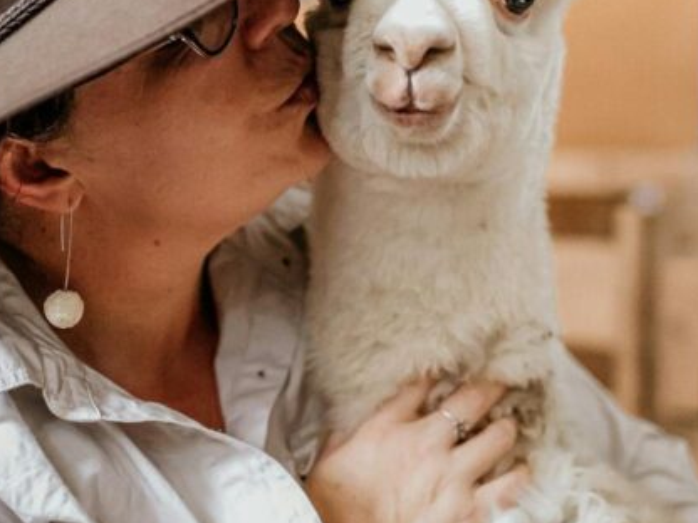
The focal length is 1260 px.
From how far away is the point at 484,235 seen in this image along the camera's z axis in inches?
51.9

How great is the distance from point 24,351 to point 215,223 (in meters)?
0.23

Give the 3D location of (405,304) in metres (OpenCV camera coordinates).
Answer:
(0.06, 0.04, 1.31)

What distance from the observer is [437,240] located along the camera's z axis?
1.30m

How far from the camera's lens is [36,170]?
1171mm

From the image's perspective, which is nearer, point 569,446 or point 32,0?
point 32,0

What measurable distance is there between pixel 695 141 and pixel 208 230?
316cm

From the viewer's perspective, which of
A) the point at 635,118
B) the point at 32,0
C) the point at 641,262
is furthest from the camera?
the point at 635,118

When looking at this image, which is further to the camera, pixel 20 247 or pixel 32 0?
pixel 20 247

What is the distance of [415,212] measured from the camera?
1.29m

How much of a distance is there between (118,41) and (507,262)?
1.77 ft

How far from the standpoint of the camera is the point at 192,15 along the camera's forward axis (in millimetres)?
961

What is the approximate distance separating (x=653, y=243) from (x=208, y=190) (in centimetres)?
194

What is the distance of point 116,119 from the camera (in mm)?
1168

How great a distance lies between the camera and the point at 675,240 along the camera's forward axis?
295 centimetres

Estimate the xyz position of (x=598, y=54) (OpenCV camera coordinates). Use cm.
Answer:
(85, -71, 431)

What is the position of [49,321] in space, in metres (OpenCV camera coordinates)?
(-0.29, 0.06, 1.21)

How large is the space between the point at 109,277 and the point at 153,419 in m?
0.19

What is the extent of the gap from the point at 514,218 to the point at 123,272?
42cm

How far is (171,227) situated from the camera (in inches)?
48.3

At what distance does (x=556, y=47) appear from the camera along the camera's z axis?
1.31 metres

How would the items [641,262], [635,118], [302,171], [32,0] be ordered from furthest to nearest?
[635,118]
[641,262]
[302,171]
[32,0]

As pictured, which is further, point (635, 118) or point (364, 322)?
point (635, 118)
